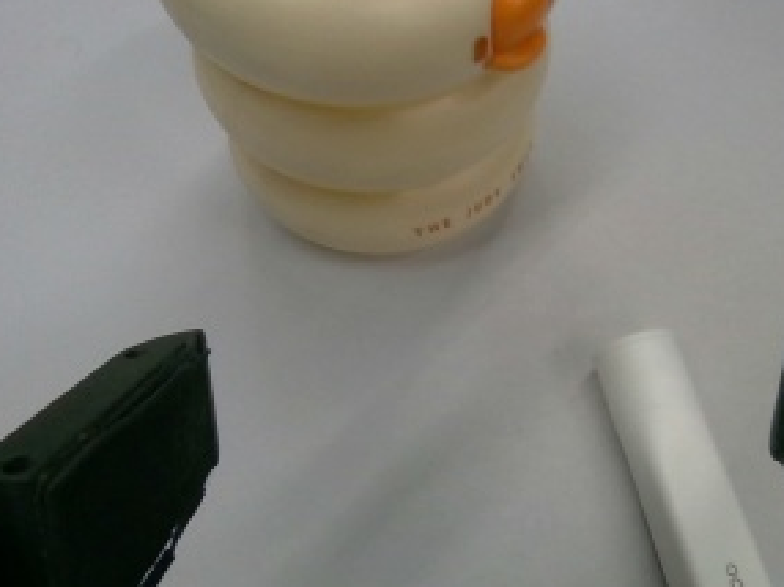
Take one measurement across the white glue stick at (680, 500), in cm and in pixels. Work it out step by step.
Physical size ≈ 2.2 cm
Edge pixels: (645, 515), (726, 483)
Size in the image = √((726 - 645)² + (515 - 483)²) = 87 px
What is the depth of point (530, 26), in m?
0.13
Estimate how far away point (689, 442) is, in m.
0.15
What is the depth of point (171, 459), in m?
0.08
